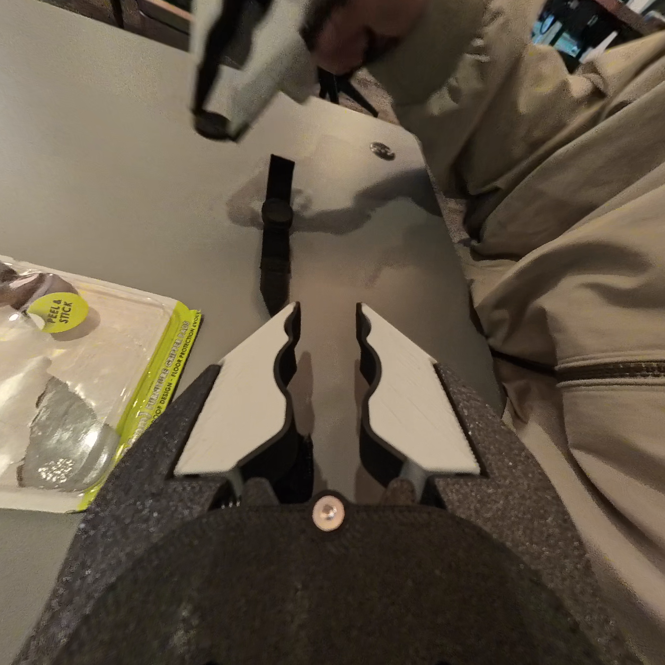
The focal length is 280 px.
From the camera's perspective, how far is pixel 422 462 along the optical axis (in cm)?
6.4

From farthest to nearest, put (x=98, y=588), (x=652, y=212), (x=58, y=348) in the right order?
(x=652, y=212) → (x=58, y=348) → (x=98, y=588)

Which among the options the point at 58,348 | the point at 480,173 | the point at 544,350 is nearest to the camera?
the point at 58,348

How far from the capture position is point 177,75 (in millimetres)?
289

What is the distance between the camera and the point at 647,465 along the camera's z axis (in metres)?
0.145

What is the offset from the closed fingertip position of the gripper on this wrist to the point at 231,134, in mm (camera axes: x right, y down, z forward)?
(-63, -109, 22)

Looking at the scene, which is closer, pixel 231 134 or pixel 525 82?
pixel 231 134

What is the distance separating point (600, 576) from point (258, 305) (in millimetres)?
247

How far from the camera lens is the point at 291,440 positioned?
7.3cm

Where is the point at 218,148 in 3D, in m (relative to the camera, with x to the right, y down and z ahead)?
(-0.107, -0.172, 0.260)

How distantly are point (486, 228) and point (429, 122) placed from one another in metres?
0.118

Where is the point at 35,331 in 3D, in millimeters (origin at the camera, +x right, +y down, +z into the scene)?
(-157, 0, 147)

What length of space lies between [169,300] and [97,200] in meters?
0.097

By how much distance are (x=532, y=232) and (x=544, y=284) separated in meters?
0.073

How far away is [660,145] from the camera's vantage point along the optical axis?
0.622 ft

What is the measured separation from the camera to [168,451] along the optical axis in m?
0.066

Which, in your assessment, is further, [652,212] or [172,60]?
[172,60]

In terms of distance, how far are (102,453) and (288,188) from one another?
22.7 cm

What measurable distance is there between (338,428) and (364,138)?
354 mm

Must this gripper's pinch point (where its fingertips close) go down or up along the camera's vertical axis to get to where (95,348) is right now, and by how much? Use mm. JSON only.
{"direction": "down", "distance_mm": 23}

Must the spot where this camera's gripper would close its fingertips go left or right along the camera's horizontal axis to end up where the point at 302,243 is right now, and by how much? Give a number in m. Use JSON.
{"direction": "left", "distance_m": 0.026}

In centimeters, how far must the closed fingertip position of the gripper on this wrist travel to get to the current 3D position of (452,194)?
26.7

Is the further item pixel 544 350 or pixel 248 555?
pixel 544 350

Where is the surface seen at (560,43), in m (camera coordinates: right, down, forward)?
(1.572, -1.994, 1.923)

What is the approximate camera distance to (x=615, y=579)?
13.9cm

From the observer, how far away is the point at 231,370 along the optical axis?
9.1cm

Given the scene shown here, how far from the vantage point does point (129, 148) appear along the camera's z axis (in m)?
0.227
